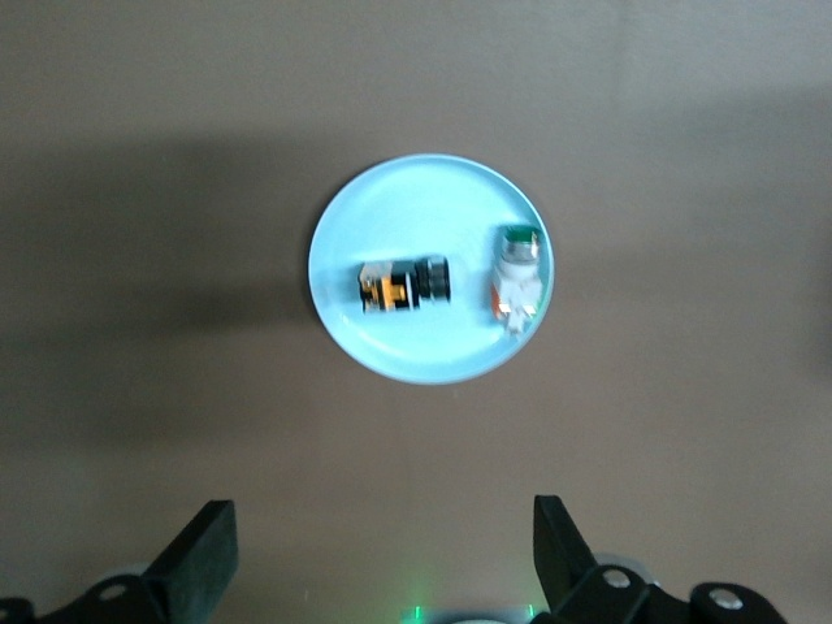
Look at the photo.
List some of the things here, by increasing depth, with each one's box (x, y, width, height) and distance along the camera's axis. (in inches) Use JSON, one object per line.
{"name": "clear bottle with green cap", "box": [491, 226, 52, 108], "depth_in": 14.4}
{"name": "light blue plate", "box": [308, 155, 247, 229], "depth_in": 14.7}

